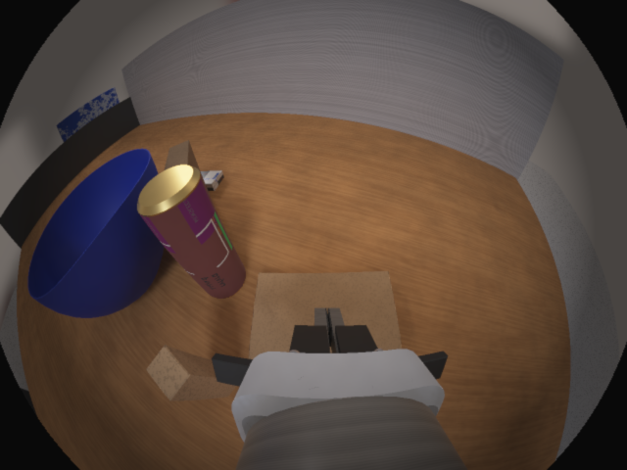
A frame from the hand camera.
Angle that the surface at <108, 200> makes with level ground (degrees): 71
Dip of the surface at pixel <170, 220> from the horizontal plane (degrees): 90
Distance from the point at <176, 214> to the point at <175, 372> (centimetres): 9
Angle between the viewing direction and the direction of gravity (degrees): 39
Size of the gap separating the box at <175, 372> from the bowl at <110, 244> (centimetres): 9
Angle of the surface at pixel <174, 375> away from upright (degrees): 90
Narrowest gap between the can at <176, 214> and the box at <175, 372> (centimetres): 7
